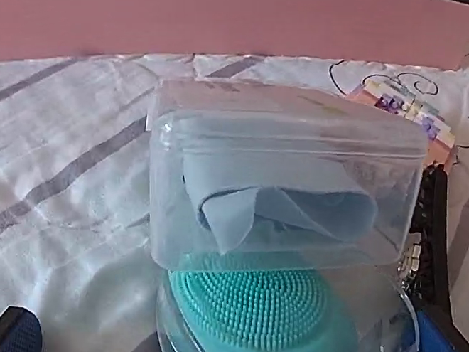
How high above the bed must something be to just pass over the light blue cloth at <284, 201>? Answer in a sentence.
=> Its top is 5.4 cm up.
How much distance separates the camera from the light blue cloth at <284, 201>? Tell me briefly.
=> Estimated at 9.1 cm.
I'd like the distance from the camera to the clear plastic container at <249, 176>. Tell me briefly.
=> Somewhere near 8.8 cm.
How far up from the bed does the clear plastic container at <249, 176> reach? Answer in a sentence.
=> I'd say 6.1 cm.
